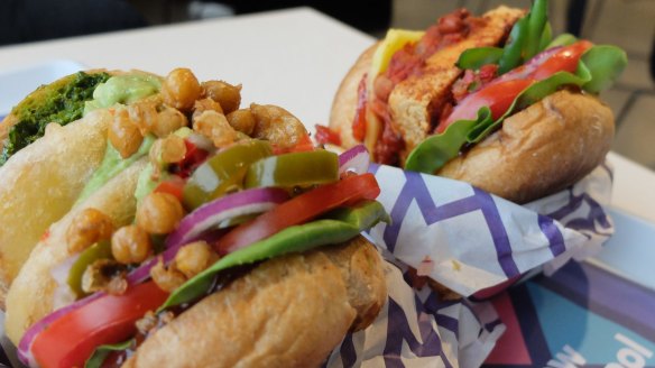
Query: Nearer to camera: the jalapeno slice seen at (294, 169), or the point at (480, 195)?
Result: The jalapeno slice seen at (294, 169)
Query: Could you tell me how far apart the point at (192, 305) and the point at (480, 195) really are in centimetres?
Result: 17.8cm
Query: the depth at the tomato slice seen at (301, 210) in centimetres?
Result: 35.0cm
Query: how far between the red onion slice seen at (212, 220) and the tomato slice seen at (301, 210)
(Unit: centimetres)
Result: 3.2cm
Query: If I'm looking through this camera, how far away is the point at (192, 305) in centimetres?
Result: 33.7cm
